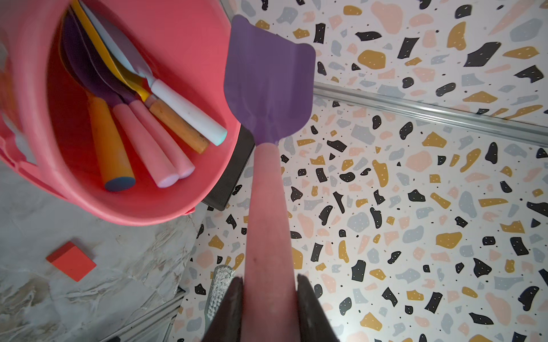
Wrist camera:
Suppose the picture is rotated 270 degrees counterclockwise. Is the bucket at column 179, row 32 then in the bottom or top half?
top
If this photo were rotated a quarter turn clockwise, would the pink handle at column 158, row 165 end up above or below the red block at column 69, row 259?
below
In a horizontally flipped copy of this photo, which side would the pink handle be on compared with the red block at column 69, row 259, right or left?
left
